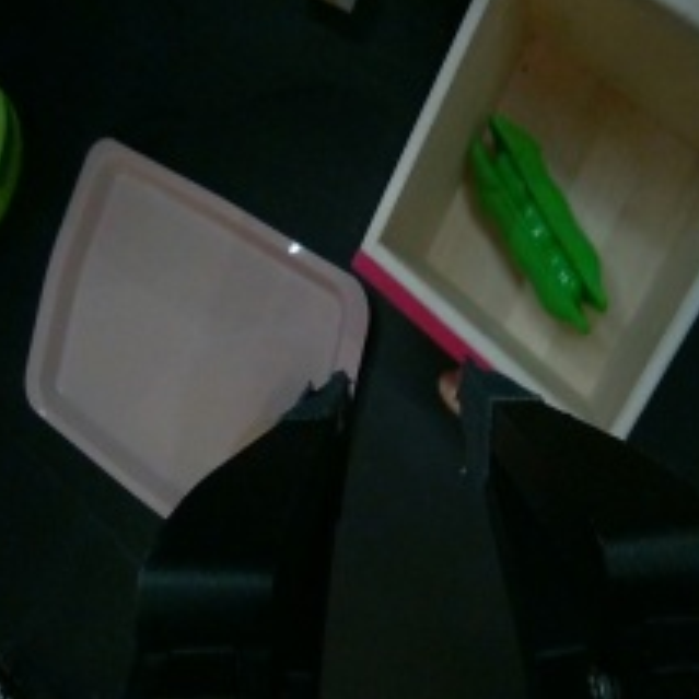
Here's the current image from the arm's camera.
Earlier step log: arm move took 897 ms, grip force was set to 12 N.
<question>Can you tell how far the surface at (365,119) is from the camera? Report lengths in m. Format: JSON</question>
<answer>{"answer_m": 0.314}</answer>
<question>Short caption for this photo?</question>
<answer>Robot gripper above a tray and box</answer>
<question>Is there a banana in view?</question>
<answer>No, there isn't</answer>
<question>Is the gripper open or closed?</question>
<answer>The gripper is open, with a gap between its fingers.</answer>
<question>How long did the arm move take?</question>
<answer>The arm move took 897 ms.</answer>
